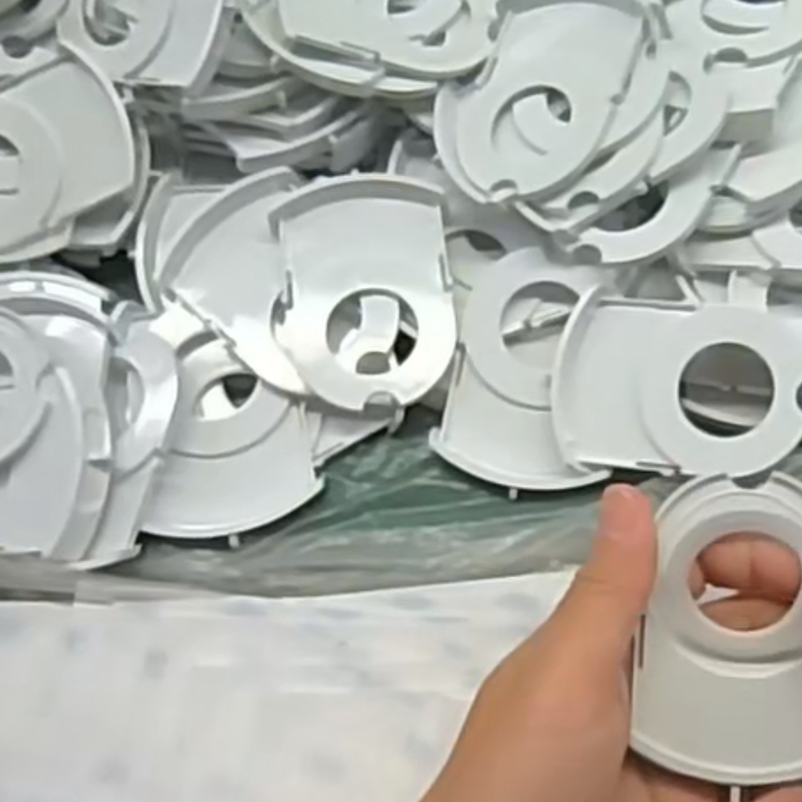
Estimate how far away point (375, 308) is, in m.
0.354
